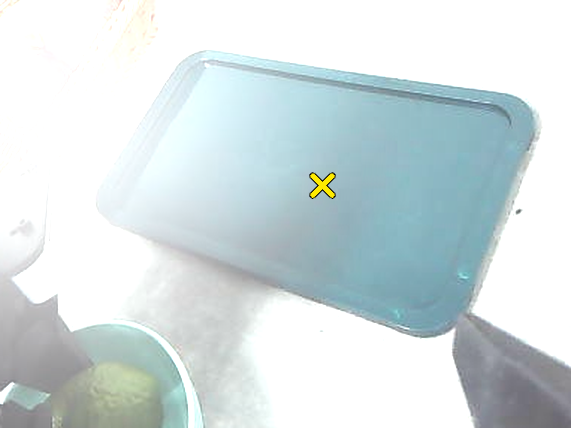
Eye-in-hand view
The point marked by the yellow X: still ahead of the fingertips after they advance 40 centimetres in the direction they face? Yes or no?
no
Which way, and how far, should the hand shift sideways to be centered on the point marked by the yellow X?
7.4 centimetres right
